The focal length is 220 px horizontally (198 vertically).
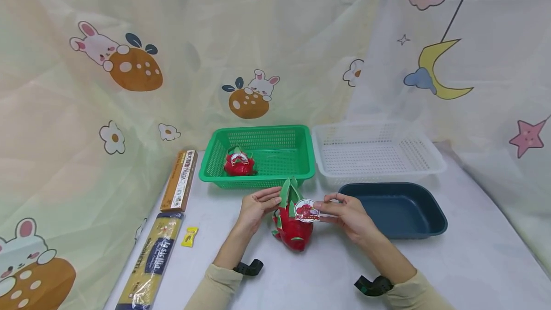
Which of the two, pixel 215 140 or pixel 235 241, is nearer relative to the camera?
pixel 235 241

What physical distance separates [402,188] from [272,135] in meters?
0.47

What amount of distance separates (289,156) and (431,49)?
20.35 inches

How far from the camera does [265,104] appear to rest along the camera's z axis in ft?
2.26

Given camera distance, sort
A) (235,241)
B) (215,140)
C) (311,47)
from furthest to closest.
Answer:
(215,140) → (311,47) → (235,241)

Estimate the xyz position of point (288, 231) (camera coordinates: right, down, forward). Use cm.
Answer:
(3.1, 20.7, 52.1)

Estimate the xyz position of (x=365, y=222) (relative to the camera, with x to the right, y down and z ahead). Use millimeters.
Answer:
(178, 149, 432)

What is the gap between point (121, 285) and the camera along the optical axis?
510 millimetres

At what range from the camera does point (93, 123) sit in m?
0.45

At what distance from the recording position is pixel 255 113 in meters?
0.73

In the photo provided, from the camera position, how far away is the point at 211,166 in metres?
0.70

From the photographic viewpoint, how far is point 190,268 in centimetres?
55.3

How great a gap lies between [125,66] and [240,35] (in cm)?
31.5

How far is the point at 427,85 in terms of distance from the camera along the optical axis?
63.9cm

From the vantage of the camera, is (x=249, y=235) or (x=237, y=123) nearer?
(x=249, y=235)

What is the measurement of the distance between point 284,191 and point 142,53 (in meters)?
0.54

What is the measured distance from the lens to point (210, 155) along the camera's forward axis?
0.70 m

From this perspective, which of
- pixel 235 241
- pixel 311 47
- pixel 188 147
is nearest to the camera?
pixel 235 241

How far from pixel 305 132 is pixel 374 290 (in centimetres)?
51.3

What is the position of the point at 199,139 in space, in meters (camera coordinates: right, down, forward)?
(-0.293, -0.066, 0.829)

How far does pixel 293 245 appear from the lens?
1.736 feet

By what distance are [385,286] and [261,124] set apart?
0.60 m

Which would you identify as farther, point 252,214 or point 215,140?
point 215,140
